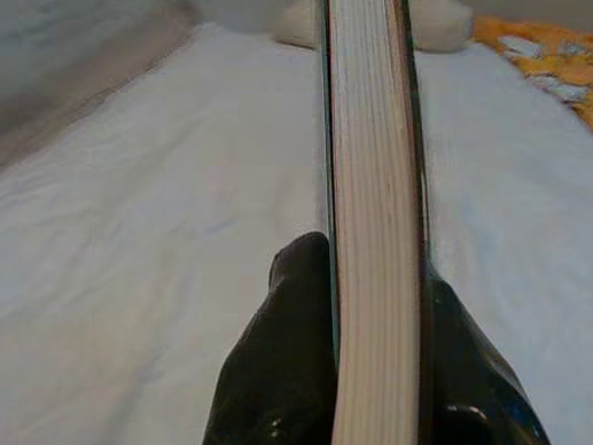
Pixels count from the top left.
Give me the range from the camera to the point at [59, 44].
66.0 cm.
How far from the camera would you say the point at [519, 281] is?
40.7 cm.
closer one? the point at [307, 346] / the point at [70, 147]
The point at [307, 346].
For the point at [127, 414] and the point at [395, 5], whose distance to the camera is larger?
The point at [127, 414].
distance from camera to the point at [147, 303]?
36.8 cm.
